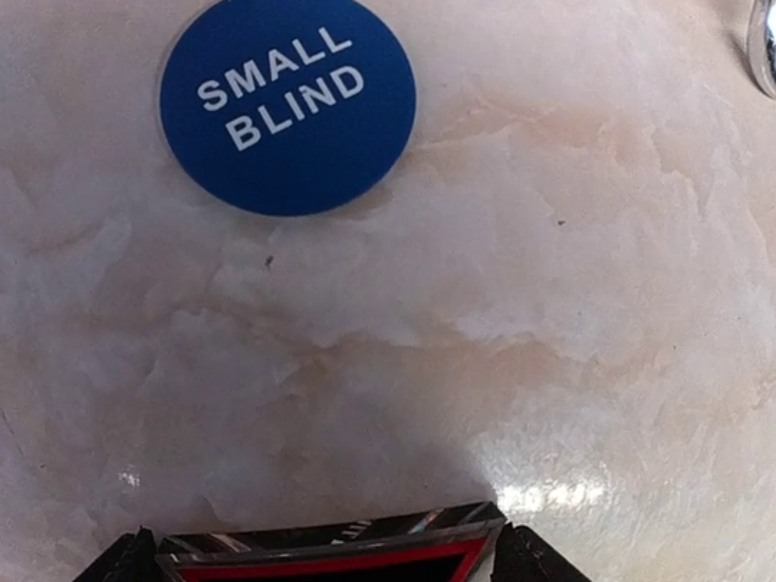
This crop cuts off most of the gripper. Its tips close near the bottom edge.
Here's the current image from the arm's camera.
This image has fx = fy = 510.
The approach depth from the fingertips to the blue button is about 36 millimetres.
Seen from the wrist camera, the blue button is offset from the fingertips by 6 millimetres left.
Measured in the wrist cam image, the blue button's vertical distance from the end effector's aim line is 85 millimetres up.
